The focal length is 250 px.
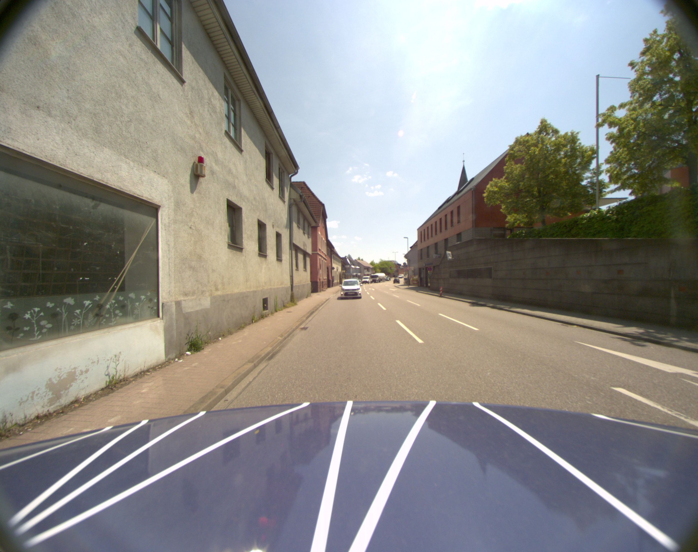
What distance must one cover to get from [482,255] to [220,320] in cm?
1650

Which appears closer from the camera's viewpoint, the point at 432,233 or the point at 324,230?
the point at 324,230

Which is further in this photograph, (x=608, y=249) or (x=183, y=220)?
(x=608, y=249)

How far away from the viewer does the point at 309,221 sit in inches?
714

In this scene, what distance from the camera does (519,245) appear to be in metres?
13.0

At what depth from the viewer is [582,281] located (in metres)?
9.39

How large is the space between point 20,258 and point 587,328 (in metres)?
12.3

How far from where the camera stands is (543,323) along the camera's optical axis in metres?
8.86

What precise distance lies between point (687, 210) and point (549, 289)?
4.53 m

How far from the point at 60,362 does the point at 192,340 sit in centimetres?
214

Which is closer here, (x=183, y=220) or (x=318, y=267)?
(x=183, y=220)

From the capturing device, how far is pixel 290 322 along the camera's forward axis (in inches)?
346

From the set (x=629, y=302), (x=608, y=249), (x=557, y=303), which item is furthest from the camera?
(x=557, y=303)

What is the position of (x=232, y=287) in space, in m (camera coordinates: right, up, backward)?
(-3.16, -0.25, -6.58)

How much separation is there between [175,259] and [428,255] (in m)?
34.9

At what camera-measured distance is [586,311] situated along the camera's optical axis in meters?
9.29

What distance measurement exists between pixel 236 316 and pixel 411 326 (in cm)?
544

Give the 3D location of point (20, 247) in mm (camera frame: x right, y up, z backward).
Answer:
(-3680, 344, -2735)

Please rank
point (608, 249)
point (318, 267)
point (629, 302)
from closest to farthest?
point (629, 302), point (608, 249), point (318, 267)

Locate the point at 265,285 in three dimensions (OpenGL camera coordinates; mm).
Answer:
(-3172, -252, -9180)

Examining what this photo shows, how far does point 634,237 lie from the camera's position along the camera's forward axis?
9.65m

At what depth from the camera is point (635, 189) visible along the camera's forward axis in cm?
1083

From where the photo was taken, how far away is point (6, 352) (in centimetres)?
234
